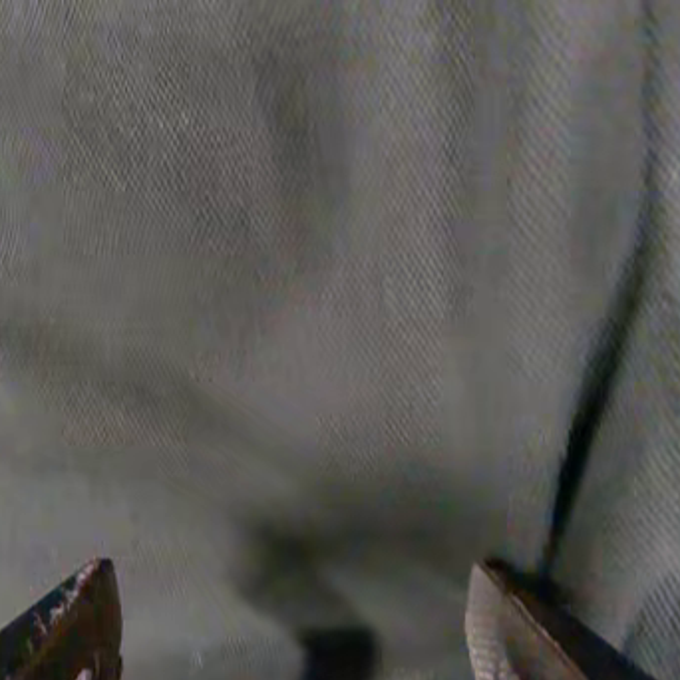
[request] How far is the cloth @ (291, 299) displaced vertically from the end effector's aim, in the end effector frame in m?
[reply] up by 0.038 meters
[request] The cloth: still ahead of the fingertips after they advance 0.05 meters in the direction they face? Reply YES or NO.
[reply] NO
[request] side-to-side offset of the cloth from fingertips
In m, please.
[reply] left by 0.003 meters
